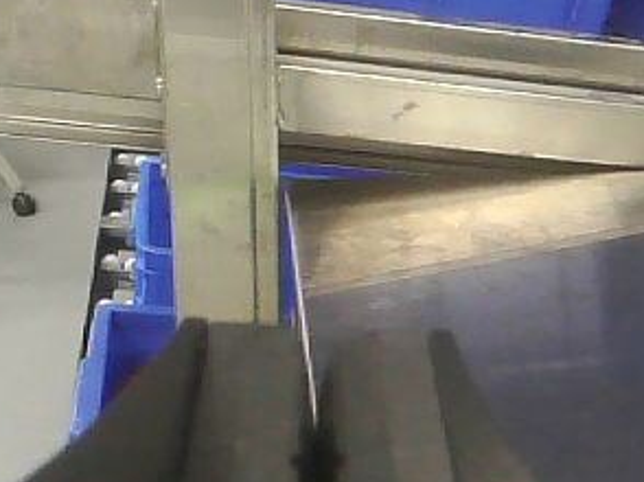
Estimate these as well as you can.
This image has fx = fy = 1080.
The scene depth at point (515, 193) is 0.619 m.
Looking through the camera, point (509, 426) is about 0.389 m away.
From the lens, point (207, 480) is about 0.088 m away.
